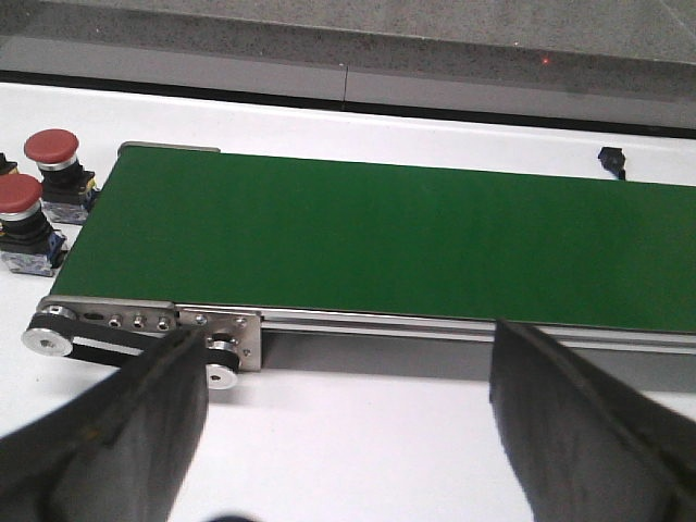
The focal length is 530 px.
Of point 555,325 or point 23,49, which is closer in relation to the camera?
point 555,325

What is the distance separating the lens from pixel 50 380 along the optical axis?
358mm

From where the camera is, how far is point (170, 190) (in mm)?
393

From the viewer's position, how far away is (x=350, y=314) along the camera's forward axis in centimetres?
33.1

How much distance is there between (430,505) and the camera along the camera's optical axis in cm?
32.4

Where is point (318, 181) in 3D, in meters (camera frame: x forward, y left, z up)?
(0.415, 0.024, 0.044)

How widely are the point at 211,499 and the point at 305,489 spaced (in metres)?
0.055

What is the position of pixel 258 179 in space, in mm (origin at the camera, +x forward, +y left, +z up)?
(410, 70, 44)

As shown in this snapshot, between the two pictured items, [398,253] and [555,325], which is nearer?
[555,325]

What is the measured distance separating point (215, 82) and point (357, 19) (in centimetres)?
17.0

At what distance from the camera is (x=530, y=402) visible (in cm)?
10.0

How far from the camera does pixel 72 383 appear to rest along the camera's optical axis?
35.8 cm

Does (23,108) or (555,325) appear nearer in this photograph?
(555,325)

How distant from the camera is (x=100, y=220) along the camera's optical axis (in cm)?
36.8

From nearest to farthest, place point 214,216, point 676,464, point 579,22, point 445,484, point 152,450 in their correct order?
1. point 676,464
2. point 152,450
3. point 445,484
4. point 214,216
5. point 579,22

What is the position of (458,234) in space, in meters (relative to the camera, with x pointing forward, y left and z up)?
(0.386, -0.079, 0.002)

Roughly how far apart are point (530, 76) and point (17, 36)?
536 mm

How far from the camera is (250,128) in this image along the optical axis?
0.569 meters

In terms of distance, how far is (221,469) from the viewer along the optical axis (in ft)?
1.077

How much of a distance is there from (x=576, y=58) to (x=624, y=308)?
307mm

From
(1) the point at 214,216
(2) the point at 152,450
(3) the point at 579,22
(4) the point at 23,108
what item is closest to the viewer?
(2) the point at 152,450

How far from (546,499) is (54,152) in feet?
1.363

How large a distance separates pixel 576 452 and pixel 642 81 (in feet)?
1.930
